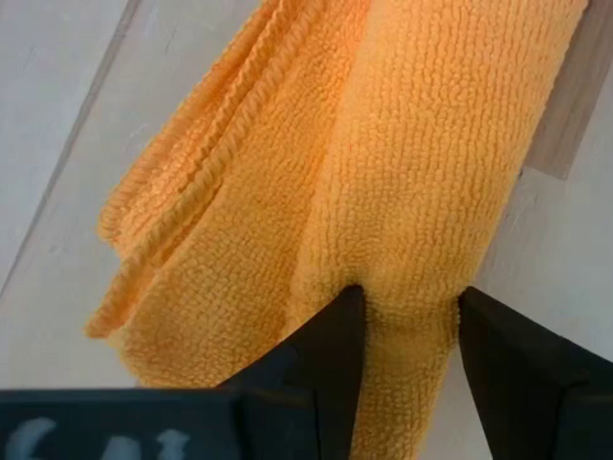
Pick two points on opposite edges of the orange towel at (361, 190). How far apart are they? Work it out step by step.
Actual size ≈ 8.7 cm
Endpoints: (171, 119), (489, 239)
Size in the image = √((489 - 171)² + (239 - 119)²) = 340 px
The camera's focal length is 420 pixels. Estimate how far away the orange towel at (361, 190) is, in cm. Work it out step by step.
Depth = focal length × actual size / size in the image = 420 × 8.7 / 340 = 10.7 cm
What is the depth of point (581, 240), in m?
0.12
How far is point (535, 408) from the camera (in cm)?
6.5
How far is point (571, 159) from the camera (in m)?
0.12
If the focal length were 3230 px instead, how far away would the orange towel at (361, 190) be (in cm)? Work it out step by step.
Depth = focal length × actual size / size in the image = 3230 × 8.7 / 340 = 82.6 cm
